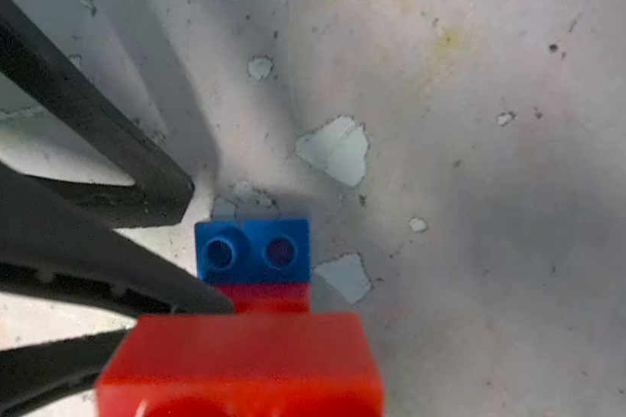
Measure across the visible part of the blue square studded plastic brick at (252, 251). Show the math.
Physical size ~ 3.0 cm
Opposite edges: (196, 253), (309, 250)
Apparent size = sqrt((309 - 196)**2 + (253 - 250)**2) = 113 px
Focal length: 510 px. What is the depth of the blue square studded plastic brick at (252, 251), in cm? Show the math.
Distance = focal length * physical size / apparent size = 510 * 3.0 / 113 = 13.5 cm
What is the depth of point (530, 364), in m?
0.152
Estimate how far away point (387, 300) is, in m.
0.155
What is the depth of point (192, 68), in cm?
15.4
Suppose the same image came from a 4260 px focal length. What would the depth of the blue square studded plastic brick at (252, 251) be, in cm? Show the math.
Distance = focal length * physical size / apparent size = 4260 * 3.0 / 113 = 113.1 cm
